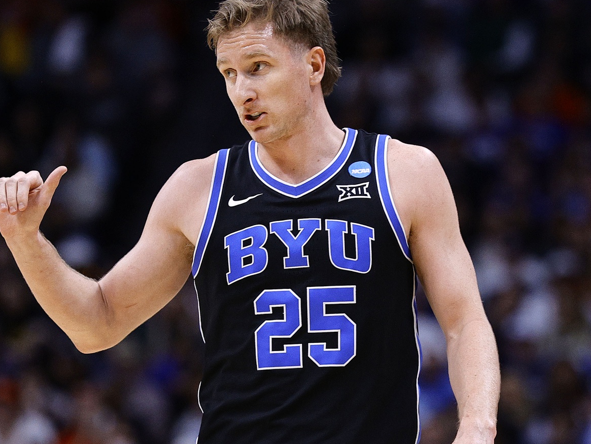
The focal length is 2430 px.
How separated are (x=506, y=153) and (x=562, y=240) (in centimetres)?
245

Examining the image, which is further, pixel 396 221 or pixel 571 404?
pixel 571 404

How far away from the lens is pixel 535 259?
26499 mm

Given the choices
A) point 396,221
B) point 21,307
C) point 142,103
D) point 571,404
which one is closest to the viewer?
point 396,221

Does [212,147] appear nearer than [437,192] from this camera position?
No

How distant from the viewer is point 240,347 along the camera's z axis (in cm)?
777

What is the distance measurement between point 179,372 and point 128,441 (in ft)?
7.72

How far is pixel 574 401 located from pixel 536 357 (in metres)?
1.18

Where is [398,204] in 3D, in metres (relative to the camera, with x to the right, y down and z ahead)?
(0.34, -0.06, 8.00)

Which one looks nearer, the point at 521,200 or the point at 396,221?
the point at 396,221

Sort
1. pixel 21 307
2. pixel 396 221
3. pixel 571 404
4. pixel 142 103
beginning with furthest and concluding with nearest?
pixel 142 103 > pixel 21 307 > pixel 571 404 > pixel 396 221

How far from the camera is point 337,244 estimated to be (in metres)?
7.83

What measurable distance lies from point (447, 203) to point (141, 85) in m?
23.8

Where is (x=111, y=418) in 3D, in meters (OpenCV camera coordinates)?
(-1.82, 1.94, 24.04)

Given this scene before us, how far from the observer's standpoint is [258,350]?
7712 millimetres

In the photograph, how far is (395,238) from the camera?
26.1ft

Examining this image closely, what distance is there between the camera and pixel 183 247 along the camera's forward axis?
8430mm

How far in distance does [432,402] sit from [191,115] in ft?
33.7

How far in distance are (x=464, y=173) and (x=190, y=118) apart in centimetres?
573

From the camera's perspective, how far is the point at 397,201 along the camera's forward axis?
8.00 metres

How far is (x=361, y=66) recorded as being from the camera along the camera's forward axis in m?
31.0

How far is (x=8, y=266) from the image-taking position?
27.4 metres

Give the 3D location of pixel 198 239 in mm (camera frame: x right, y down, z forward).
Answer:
(-324, 59, 8133)
